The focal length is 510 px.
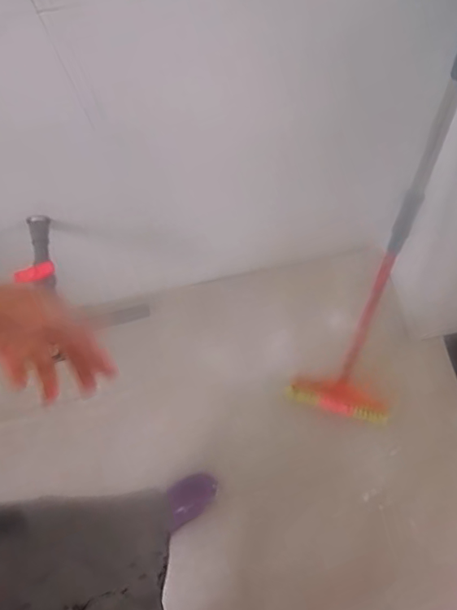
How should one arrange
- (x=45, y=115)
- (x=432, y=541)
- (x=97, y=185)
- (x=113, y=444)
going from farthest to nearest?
1. (x=113, y=444)
2. (x=432, y=541)
3. (x=97, y=185)
4. (x=45, y=115)

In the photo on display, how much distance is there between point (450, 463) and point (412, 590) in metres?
0.284

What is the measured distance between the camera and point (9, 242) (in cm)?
106.1

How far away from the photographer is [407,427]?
1236 mm

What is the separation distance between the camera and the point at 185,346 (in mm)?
1341

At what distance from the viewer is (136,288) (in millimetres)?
1251

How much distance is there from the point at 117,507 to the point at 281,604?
54.9 centimetres

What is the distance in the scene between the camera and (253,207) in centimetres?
112.3

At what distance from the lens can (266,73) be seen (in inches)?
33.45

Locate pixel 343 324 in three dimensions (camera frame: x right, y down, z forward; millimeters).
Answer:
(284, 47, 1244)

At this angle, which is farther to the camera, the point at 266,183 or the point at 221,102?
the point at 266,183

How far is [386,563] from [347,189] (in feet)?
2.773

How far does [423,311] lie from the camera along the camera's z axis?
122.9cm

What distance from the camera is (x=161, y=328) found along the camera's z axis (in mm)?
1356

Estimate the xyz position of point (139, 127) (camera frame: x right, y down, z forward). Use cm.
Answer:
(-15.5, -31.7, 91.7)

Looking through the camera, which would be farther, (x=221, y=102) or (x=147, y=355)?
(x=147, y=355)

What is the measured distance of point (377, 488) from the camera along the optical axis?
4.028 ft

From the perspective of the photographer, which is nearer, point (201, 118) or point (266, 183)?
point (201, 118)

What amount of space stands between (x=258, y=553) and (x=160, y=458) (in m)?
0.322

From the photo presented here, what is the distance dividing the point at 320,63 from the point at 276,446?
0.875m

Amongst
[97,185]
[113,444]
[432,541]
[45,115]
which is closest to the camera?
[45,115]

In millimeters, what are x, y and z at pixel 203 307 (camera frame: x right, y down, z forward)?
(-60, 2, 1336)

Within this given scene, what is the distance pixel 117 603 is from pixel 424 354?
894mm
